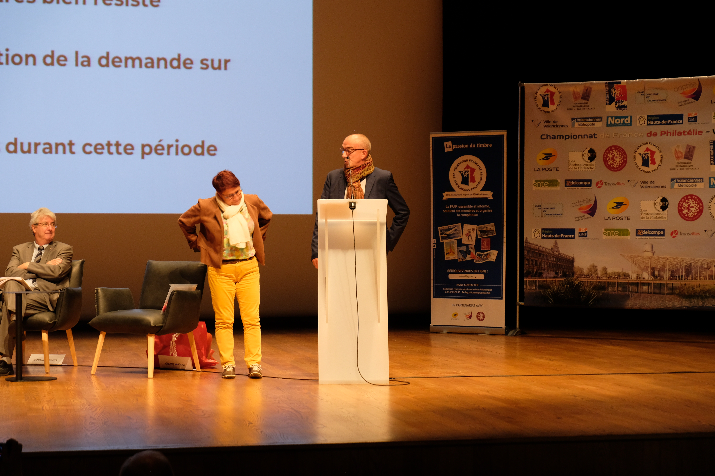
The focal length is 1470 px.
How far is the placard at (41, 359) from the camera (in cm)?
1158.0
